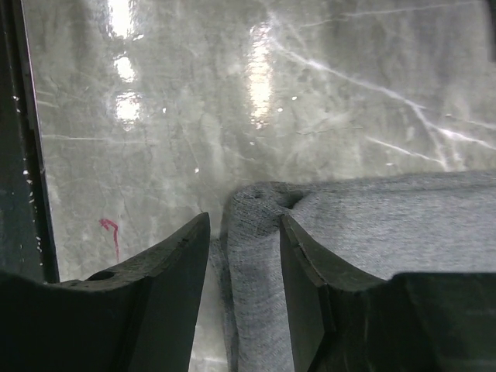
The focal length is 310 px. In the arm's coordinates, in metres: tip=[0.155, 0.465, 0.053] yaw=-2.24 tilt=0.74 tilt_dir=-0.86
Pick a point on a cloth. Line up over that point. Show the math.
Cloth: at (419, 222)
Spot straight below the gripper: (237, 208)
Offset right in the picture: about 0.121 m
Offset up in the picture: about -0.015 m
Picture right, in the arm's axes = (cos(yaw), sin(yaw)) = (cos(-2.24), sin(-2.24)) = (-0.620, -0.784)
Picture up, in the arm's axes = (-sin(yaw), cos(yaw)) = (0.784, -0.620)
Move = offset right * picture right + offset up * picture up = 0.121 * (-0.620, -0.784) + (-0.015) * (0.784, -0.620) = (-0.087, -0.086) m
New position = tip + move = (0.155, 0.465) + (-0.087, -0.086) = (0.068, 0.379) m
Distance to move = sqrt((-0.087)^2 + (-0.086)^2) = 0.122 m
Lined up already (within 0.02 m)? 0.122 >= 0.02, so no
